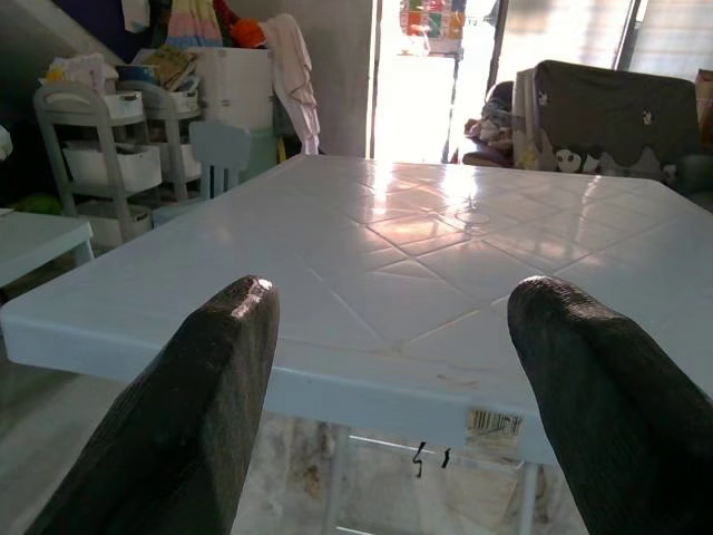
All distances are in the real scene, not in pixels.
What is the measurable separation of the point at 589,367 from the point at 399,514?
3.427 ft

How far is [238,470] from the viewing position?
0.074m

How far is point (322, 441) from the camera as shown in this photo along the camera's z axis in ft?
3.754

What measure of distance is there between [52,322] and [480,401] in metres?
0.313

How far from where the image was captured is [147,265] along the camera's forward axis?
0.438 metres

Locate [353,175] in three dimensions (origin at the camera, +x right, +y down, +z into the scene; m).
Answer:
(-0.002, -0.158, 0.832)

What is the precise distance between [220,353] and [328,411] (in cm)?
24.8

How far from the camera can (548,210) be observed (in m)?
0.671

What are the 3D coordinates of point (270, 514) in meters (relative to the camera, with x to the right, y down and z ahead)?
(-0.180, 0.539, 0.961)

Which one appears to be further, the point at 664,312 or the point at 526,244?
the point at 526,244

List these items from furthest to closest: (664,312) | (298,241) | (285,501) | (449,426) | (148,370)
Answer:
(285,501)
(298,241)
(664,312)
(449,426)
(148,370)

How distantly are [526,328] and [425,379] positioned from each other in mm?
199

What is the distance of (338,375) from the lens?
0.290 meters

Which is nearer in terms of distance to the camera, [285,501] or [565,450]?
[565,450]

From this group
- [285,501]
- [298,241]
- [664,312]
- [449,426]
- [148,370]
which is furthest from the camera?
[285,501]

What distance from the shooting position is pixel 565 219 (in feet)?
2.075

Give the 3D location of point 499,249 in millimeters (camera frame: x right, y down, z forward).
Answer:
(164, -14, 512)

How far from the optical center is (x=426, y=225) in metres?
0.577

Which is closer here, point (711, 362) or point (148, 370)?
point (148, 370)

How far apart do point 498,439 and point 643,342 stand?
0.759 ft

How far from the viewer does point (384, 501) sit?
1.001 metres

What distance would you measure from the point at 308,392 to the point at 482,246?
0.301 m

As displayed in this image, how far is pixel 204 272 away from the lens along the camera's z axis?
0.429 m
